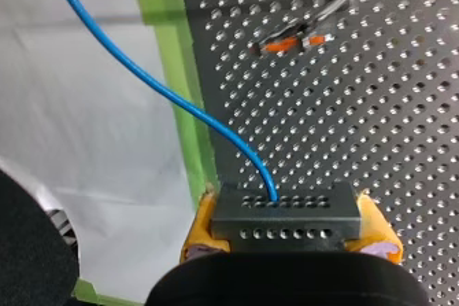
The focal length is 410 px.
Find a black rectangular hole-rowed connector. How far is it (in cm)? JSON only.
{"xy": [310, 221], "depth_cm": 11.0}
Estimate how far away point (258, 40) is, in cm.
38.9
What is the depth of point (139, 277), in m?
0.638
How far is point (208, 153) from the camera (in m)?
0.472
